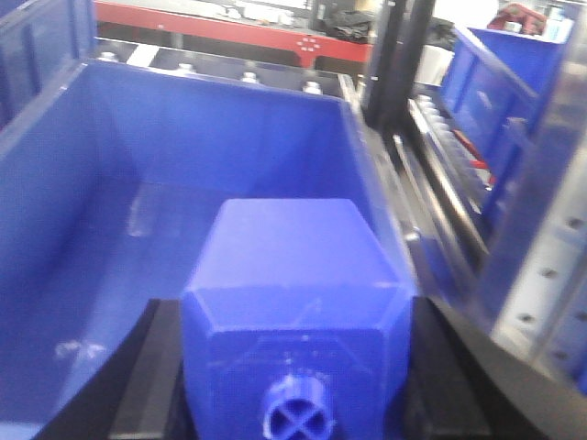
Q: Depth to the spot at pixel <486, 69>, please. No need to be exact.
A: 86 cm
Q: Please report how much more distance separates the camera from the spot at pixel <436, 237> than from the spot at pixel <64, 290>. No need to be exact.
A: 21 cm
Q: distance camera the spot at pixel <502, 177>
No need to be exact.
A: 67 cm
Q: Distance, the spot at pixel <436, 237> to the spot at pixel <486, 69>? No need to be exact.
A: 38 cm
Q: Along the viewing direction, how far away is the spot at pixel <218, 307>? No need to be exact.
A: 8 cm
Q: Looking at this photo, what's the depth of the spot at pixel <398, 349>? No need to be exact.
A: 8 cm
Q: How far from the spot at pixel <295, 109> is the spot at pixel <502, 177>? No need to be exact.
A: 32 cm
